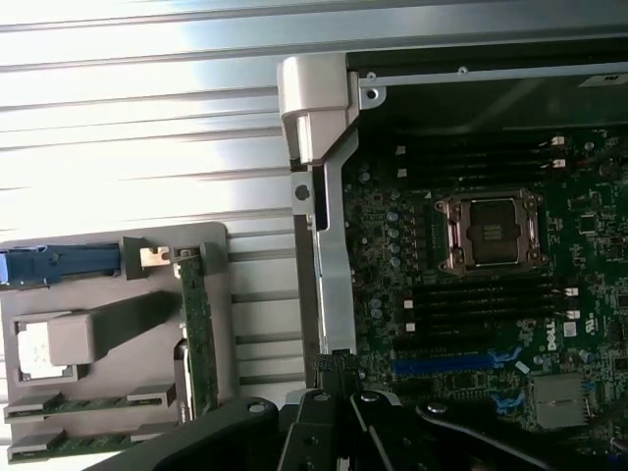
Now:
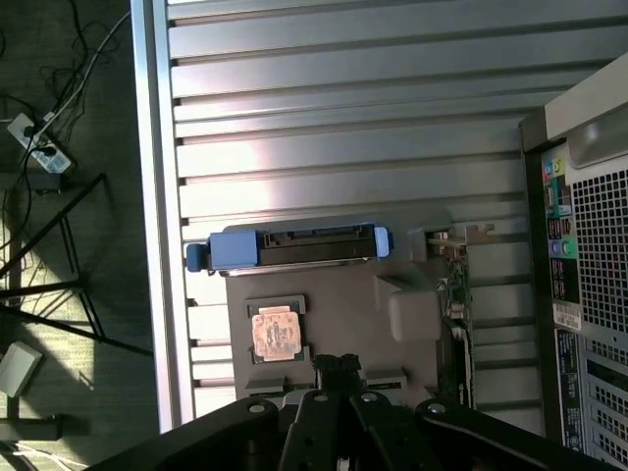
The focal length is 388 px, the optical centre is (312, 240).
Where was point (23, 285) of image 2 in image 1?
out of view
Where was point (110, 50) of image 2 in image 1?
hidden
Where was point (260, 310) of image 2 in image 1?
[26, 327]
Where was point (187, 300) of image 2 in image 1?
out of view
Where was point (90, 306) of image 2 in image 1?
out of view
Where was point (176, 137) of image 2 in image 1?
out of view
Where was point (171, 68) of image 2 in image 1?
out of view
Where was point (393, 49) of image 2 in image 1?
[172, 64]
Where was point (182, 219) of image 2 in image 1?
out of view
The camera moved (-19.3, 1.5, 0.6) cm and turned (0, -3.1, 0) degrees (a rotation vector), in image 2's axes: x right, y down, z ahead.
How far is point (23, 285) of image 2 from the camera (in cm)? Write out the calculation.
Same point in image 1: out of view, so can't triangulate
Estimated depth ≈ 121.8 cm
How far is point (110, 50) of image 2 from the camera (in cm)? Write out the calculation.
Same point in image 1: hidden, so can't triangulate
Estimated depth ≈ 121.8 cm
